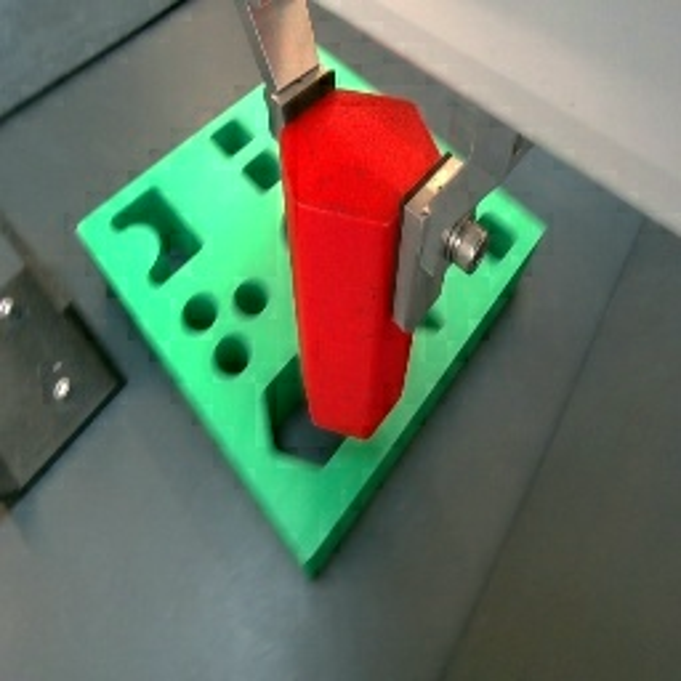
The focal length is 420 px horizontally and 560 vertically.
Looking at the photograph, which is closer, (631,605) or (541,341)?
(631,605)

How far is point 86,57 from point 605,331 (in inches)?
20.75

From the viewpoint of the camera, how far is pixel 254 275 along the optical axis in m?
0.27

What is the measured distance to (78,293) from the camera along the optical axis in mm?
318

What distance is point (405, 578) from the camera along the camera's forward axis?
0.798 ft

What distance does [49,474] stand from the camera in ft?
0.86

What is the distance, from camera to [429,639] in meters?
0.23

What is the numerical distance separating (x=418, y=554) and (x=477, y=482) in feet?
0.17

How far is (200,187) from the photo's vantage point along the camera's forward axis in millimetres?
298

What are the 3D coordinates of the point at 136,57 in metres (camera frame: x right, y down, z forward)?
(-0.210, -0.228, 0.441)

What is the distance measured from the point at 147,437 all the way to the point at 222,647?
11.0 centimetres

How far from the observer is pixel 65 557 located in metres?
0.24

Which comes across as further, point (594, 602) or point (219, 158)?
point (219, 158)

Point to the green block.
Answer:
(187, 254)

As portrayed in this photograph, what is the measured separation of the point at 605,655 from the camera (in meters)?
0.23

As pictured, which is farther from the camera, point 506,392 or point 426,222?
point 506,392

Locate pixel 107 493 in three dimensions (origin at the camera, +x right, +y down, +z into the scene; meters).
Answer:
(-0.141, 0.072, 0.258)

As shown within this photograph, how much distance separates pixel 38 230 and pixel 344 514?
0.31 m
